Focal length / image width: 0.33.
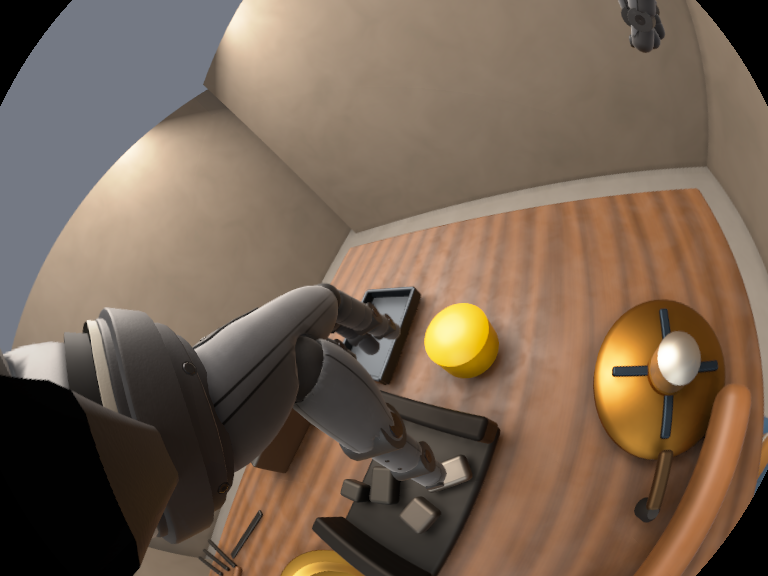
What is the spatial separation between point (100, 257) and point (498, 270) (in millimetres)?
2422

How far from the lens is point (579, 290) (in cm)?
27.5

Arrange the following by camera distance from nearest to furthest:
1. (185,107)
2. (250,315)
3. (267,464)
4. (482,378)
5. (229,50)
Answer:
1. (250,315)
2. (482,378)
3. (267,464)
4. (229,50)
5. (185,107)

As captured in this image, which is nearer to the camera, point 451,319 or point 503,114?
point 451,319

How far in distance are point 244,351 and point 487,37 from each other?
5.283ft

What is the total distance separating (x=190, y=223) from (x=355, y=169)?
1475 mm

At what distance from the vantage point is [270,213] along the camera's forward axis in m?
2.204

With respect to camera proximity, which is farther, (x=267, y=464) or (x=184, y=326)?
(x=184, y=326)

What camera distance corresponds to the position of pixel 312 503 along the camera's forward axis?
1.040 ft

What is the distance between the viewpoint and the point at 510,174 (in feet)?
4.913

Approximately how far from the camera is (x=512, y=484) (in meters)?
0.197

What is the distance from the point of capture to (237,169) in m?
1.936

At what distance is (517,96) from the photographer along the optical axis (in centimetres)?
102.2

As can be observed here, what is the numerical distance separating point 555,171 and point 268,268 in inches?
95.96

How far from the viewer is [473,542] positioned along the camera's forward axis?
0.562 ft

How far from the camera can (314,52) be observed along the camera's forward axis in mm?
1127

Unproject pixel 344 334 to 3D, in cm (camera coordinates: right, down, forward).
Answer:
(-3.1, 3.6, 19.7)

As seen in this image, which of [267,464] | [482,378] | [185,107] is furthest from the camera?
[185,107]

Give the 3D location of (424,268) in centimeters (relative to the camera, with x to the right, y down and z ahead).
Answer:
(8.0, -3.9, 50.2)

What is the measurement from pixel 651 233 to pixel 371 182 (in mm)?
2074

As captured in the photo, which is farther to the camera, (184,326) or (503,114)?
(184,326)

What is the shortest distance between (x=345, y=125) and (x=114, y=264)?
6.838 ft

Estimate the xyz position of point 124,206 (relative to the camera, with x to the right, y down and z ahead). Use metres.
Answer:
(-2.037, -0.640, 1.189)
